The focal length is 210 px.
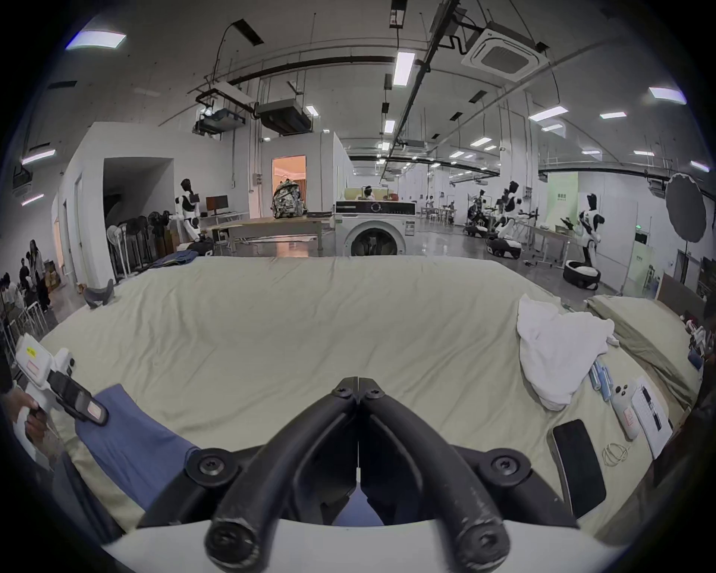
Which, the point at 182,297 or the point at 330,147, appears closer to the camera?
the point at 182,297

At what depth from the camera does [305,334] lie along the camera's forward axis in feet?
1.423

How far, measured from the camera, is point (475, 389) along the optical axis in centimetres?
28.0

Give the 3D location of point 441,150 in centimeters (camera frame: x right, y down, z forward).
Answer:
(309.9, -507.2, 642.8)

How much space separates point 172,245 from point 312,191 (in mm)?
4195

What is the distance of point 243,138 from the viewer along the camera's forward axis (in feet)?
15.102

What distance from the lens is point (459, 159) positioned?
6.307m

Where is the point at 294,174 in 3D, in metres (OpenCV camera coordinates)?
(-2.038, -3.593, 5.959)

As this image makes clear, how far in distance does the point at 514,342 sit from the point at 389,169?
7.717 metres

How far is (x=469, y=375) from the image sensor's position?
0.309 metres

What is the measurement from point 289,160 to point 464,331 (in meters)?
7.126

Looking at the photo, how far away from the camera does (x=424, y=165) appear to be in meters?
6.463

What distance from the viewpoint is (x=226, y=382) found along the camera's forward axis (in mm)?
294

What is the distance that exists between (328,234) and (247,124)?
597.6cm

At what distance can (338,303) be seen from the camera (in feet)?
1.832

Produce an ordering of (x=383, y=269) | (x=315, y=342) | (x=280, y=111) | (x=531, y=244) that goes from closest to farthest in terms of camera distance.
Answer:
(x=315, y=342), (x=383, y=269), (x=280, y=111), (x=531, y=244)

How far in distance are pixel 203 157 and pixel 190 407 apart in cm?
647.5

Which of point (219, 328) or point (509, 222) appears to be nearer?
point (219, 328)

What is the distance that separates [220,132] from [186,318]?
6989mm

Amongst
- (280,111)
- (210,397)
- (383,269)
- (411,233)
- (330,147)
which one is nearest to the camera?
(210,397)

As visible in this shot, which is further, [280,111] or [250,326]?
[280,111]

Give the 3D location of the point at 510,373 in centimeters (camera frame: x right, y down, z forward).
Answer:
(27.4, 15.6, 29.6)

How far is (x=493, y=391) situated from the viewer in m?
0.268
